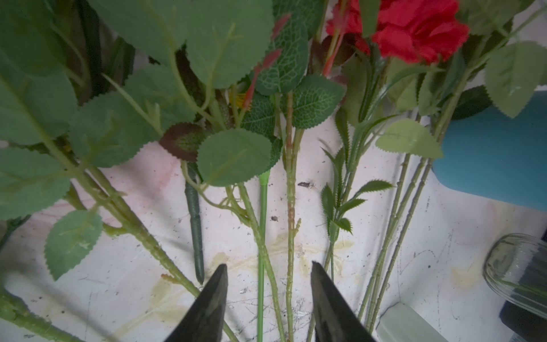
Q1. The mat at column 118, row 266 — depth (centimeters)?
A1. Around 13.5 centimeters

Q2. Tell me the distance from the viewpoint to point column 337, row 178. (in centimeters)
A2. Around 16.1 centimeters

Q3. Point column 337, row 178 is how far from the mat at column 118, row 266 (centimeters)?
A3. Around 17.6 centimeters

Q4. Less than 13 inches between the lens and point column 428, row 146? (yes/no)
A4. Yes

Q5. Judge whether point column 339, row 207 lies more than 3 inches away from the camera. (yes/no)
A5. Yes

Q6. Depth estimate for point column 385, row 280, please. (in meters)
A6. Around 0.227 meters

